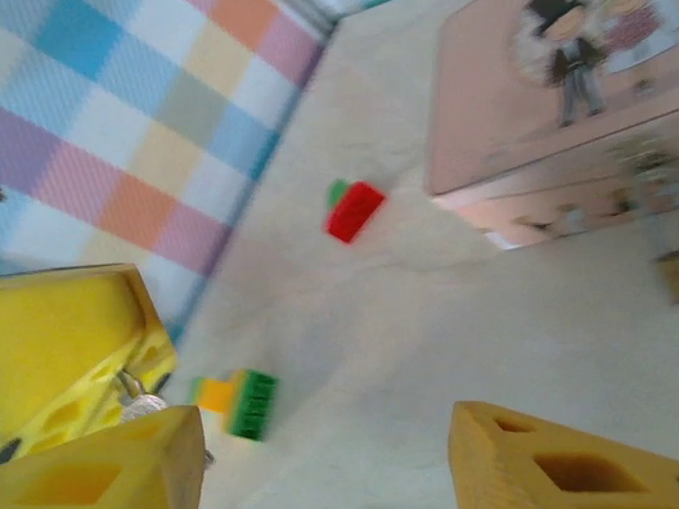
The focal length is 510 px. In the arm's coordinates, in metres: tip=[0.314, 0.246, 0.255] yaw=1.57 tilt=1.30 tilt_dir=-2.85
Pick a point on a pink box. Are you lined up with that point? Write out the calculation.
Pink box: pixel (601, 46)
Where the gripper would land if it went straight down: below the image
Error right in the image ~ 0.075 m
Error up in the image ~ 0.231 m
Image right, in the arm's axes = (cos(yaw), sin(yaw)) = (cos(1.57), sin(1.57)) = (0.001, 1.000)
Image up, in the arm's axes = (-sin(yaw), cos(yaw)) = (-1.000, 0.001)
Move = error right * image right + error up * image up = 0.075 * (0.001, 1.000) + 0.231 * (-1.000, 0.001) = (-0.231, 0.075) m
Goal = tip + move = (0.314, 0.246) + (-0.231, 0.075) = (0.083, 0.321) m
Distance to move = sqrt((-0.231)**2 + 0.075**2) = 0.243 m
Lined up (within 0.02 m)? 0.243 >= 0.02, so no
